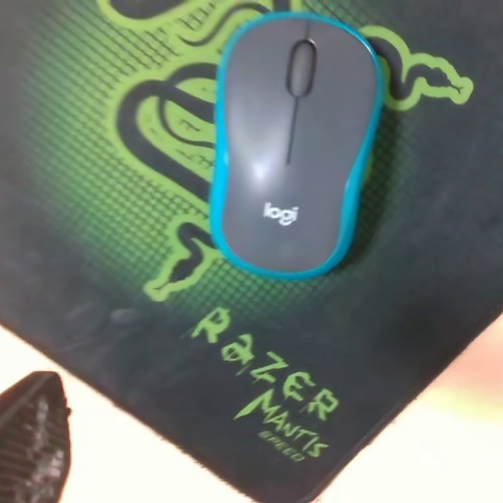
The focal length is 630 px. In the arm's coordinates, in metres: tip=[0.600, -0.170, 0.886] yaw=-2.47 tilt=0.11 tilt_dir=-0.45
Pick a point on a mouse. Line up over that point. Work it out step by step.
Mouse: pixel (301, 83)
Going straight down, the gripper lands at: (310, 248)
Gap right in the picture ≈ -0.004 m
Gap up in the picture ≈ 0.058 m
Picture right, in the arm's axes = (cos(yaw), sin(yaw)) = (cos(-2.47), sin(-2.47)) = (-0.783, -0.622)
Picture up, in the arm's axes = (-sin(yaw), cos(yaw)) = (0.622, -0.783)
Move = gap right × picture right + gap up × picture up = -0.004 × (-0.783, -0.622) + 0.058 × (0.622, -0.783) = (0.039, -0.043) m
Target = tip + move = (0.600, -0.170) + (0.039, -0.043) = (0.639, -0.213) m
Distance to move = √(0.039² + (-0.043)²) = 0.058 m
Lined up to begin with (within 0.02 m)? 0.058 ≥ 0.02, so no
